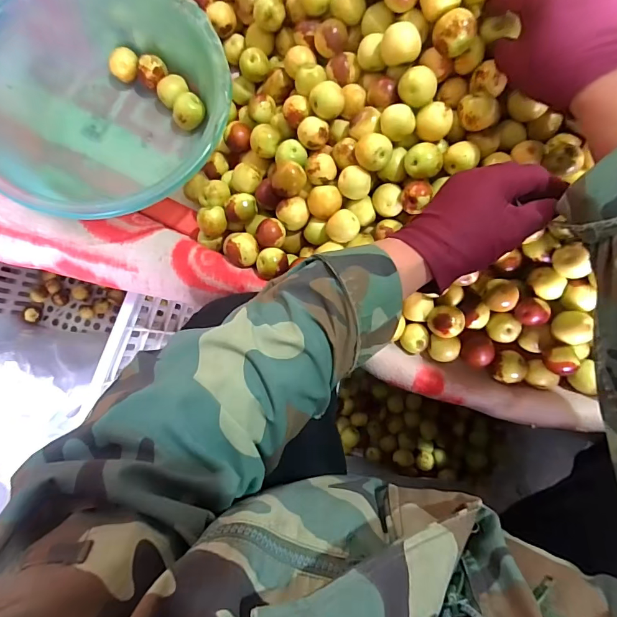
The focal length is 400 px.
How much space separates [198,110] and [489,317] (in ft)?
1.307

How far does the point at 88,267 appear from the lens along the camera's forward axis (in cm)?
43.2

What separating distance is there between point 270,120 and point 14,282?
0.590 metres

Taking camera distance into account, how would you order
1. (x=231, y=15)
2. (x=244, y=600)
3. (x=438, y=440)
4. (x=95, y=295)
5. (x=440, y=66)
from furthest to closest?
(x=95, y=295), (x=438, y=440), (x=231, y=15), (x=440, y=66), (x=244, y=600)

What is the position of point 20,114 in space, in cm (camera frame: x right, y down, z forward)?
(-32.0, -21.5, 42.4)

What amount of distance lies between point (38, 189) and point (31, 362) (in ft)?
0.727

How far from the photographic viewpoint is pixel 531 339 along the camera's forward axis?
424mm

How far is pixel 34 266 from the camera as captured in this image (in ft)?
1.412

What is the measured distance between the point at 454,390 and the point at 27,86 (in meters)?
0.577

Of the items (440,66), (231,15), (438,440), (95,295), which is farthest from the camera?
(95,295)

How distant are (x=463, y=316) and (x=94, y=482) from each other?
1.150ft

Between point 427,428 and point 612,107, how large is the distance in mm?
521

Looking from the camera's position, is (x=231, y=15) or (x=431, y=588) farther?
(x=231, y=15)

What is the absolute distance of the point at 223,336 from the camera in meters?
0.283

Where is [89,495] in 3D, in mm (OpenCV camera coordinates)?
(-109, 93, 196)

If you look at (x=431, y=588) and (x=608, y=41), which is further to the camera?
(x=608, y=41)

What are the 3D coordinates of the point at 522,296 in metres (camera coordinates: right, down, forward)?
(0.217, -0.013, 0.417)

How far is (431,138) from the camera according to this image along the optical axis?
385 mm

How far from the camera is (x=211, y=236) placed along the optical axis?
433 mm

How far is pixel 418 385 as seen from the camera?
0.436m

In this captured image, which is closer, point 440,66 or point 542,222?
point 542,222

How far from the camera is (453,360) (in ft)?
1.438

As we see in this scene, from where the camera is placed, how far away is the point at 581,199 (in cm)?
28.5
